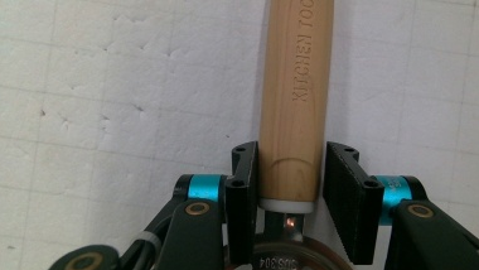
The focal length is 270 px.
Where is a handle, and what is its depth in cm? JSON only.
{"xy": [300, 28], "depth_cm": 8.3}
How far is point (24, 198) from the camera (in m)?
0.11
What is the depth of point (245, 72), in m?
0.11
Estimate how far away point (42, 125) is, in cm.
11.0
